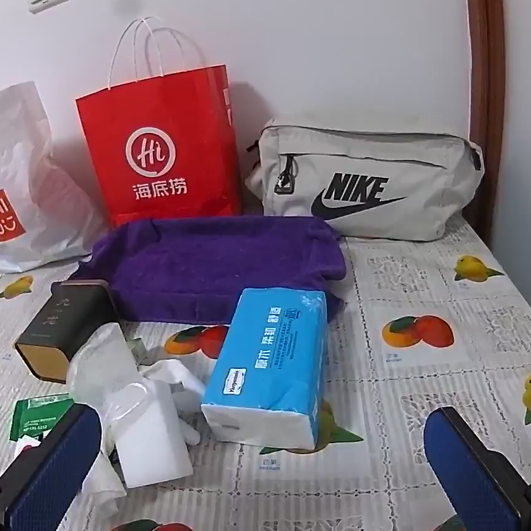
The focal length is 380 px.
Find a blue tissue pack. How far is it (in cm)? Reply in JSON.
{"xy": [263, 390], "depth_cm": 29.3}
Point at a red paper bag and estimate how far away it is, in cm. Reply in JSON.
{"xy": [160, 135], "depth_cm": 53.6}
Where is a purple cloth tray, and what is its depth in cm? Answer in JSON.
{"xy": [167, 270], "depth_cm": 55.2}
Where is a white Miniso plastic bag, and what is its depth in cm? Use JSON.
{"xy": [33, 216], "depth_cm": 53.2}
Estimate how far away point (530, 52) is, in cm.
41.7
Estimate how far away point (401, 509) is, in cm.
24.7
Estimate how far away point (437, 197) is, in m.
0.521
